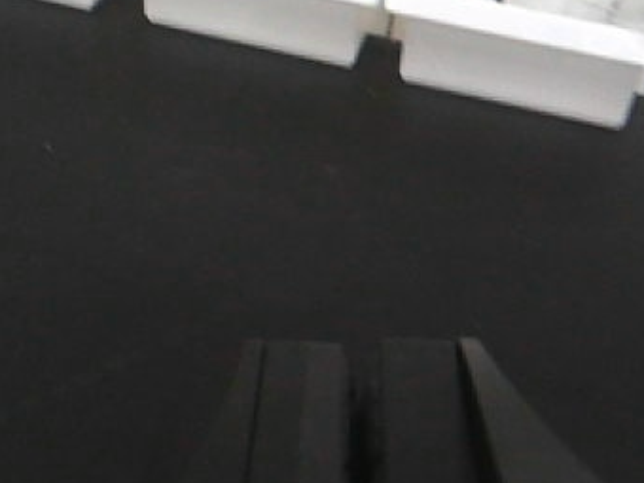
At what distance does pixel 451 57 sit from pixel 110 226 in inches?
8.98

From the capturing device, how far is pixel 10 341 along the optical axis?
375 millimetres

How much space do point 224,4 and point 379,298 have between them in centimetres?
23.1

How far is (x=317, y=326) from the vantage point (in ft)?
1.32

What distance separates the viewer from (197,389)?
1.207 ft

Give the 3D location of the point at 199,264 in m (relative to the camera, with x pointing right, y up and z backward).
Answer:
(-0.054, -0.010, -0.420)

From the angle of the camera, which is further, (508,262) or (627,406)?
(508,262)

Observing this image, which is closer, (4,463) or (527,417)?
(527,417)

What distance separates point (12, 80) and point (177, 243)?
0.15 metres

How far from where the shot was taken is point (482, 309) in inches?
16.55

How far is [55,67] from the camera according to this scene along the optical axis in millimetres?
524

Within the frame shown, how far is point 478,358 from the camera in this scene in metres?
0.11

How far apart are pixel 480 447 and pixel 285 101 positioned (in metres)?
0.45

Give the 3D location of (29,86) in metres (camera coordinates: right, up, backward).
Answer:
(-0.156, 0.084, -0.506)

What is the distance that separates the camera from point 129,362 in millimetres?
374

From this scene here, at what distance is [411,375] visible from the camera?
0.342ft

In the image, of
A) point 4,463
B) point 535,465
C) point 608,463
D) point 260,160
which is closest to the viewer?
point 535,465

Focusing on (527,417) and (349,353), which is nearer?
(527,417)

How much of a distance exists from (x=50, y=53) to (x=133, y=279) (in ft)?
0.62

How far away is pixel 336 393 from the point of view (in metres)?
0.10

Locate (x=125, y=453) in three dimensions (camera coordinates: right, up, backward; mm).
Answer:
(-69, -74, -343)

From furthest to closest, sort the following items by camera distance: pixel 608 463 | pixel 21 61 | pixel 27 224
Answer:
1. pixel 21 61
2. pixel 27 224
3. pixel 608 463

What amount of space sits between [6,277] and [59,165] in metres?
0.08
